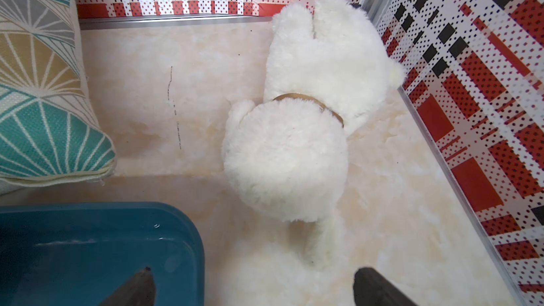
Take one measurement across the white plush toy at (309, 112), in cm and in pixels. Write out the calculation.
Physical size: about 23.1 cm
Opposite edges: (267, 215), (353, 7)
Apparent size = sqrt((353 - 267)^2 + (215 - 7)^2) = 225 px
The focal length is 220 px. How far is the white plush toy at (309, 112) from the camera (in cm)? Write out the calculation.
Distance from the camera = focal length * physical size / apparent size = 220 * 23.1 / 225 = 22.6 cm
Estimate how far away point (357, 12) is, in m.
0.245
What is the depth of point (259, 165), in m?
0.182
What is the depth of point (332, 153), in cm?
19.0
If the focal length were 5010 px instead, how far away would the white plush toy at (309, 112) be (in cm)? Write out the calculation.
Distance from the camera = focal length * physical size / apparent size = 5010 * 23.1 / 225 = 514.4 cm
